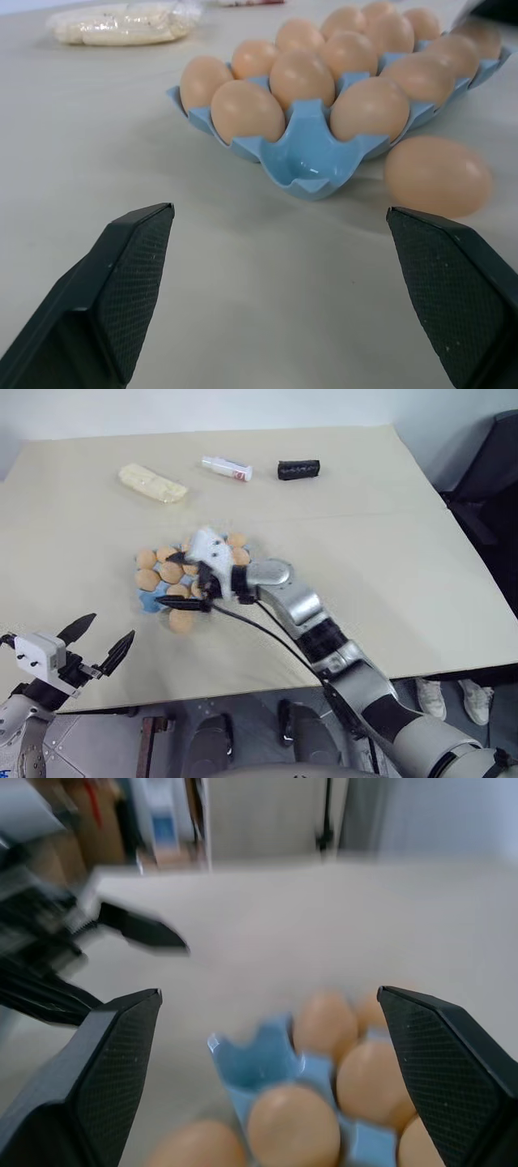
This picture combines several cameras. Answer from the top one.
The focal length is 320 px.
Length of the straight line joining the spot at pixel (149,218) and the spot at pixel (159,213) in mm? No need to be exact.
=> 9 mm
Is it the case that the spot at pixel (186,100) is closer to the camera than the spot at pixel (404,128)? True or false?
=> False
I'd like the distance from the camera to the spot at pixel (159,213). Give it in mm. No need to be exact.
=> 91 mm
